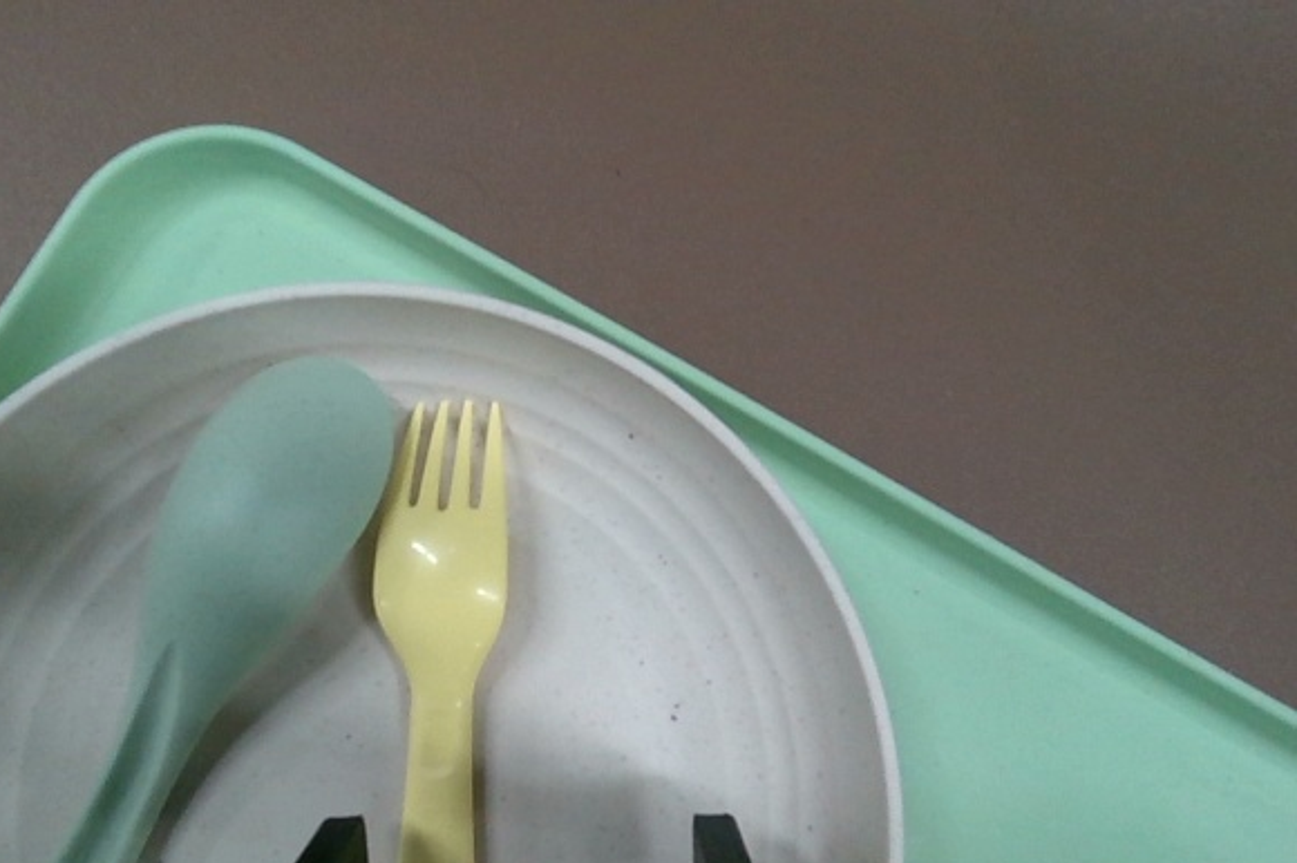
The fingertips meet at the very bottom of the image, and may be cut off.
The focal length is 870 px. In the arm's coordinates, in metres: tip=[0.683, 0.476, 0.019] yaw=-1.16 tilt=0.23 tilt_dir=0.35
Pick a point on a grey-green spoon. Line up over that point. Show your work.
Grey-green spoon: pixel (235, 584)
Going straight down, the gripper lands at: (532, 841)
Error right in the image ≈ -0.051 m
Error up in the image ≈ 0.052 m
Image right, in the arm's axes = (cos(yaw), sin(yaw)) = (cos(-1.16), sin(-1.16)) = (0.399, -0.917)
Image up, in the arm's axes = (-sin(yaw), cos(yaw)) = (0.917, 0.399)
Move = error right × image right + error up × image up = -0.051 × (0.399, -0.917) + 0.052 × (0.917, 0.399) = (0.027, 0.068) m
Target = tip + move = (0.683, 0.476) + (0.027, 0.068) = (0.710, 0.544) m
Length of the move = √(0.027² + 0.068²) = 0.073 m
Lined up before the move (within 0.02 m)? 0.073 ≥ 0.02, so no
